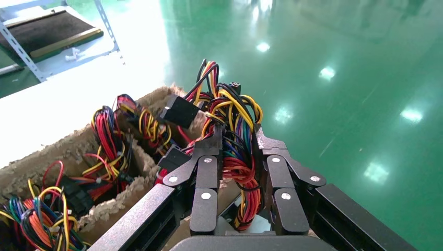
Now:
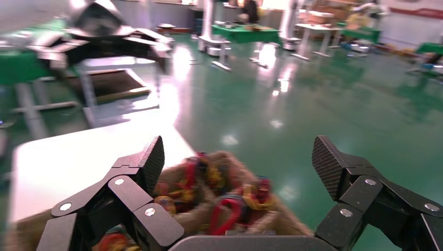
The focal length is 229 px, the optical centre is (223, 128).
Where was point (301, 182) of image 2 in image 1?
[295, 106]
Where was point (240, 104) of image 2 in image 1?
[217, 30]
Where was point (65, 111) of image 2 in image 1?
[13, 77]
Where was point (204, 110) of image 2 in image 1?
[177, 44]
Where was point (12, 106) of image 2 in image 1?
out of view
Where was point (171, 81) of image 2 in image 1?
[134, 17]
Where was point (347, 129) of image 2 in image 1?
[339, 38]
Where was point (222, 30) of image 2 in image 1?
out of view
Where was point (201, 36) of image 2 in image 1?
out of view
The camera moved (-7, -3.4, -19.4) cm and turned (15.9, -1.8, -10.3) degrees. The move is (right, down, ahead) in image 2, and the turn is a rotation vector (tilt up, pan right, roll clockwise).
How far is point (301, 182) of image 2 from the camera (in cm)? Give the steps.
Match in image 1: (295, 106)
Lens distortion: small
Corrected for the turn = (295, 106) rotated by (-15.9, 1.8, 10.3) degrees = (302, 184)
Disparity in y = 184 - 182 = 2 px, too small to triangulate
Depth ≈ 182.2 cm
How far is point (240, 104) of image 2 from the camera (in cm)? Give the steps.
Match in image 1: (217, 30)
Lens distortion: small
Corrected for the turn = (217, 30) rotated by (-15.9, 1.8, 10.3) degrees = (235, 100)
Disparity in x = 235 - 240 = -5 px, too small to triangulate
Depth ≈ 286.5 cm
